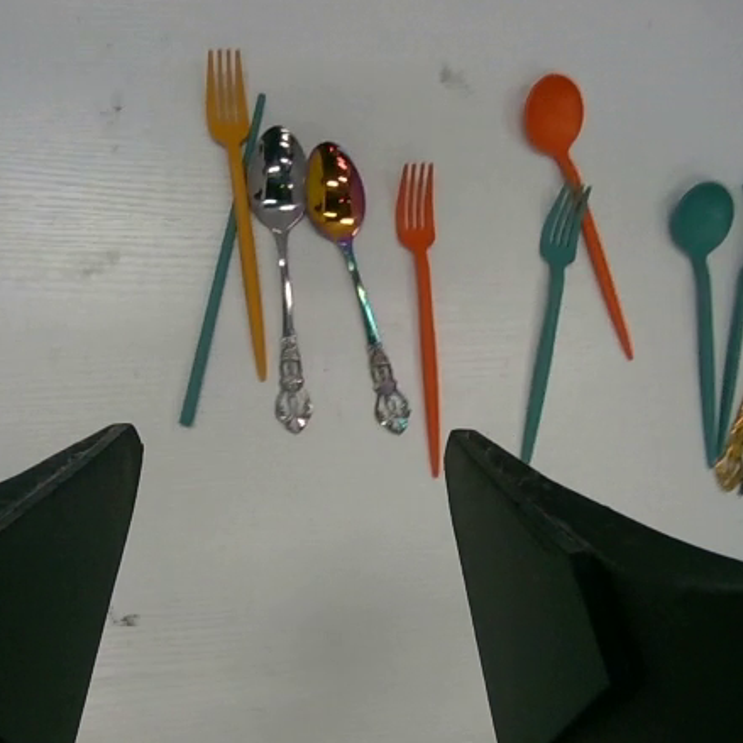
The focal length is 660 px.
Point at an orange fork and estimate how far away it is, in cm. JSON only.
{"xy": [227, 102], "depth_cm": 35.9}
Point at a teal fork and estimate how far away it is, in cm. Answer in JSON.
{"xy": [562, 227], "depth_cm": 39.3}
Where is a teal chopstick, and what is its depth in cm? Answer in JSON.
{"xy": [205, 342], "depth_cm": 35.5}
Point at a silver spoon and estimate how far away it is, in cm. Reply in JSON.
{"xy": [276, 170], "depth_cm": 34.6}
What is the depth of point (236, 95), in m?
0.360
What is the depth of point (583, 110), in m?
0.387
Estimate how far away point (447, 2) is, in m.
0.387
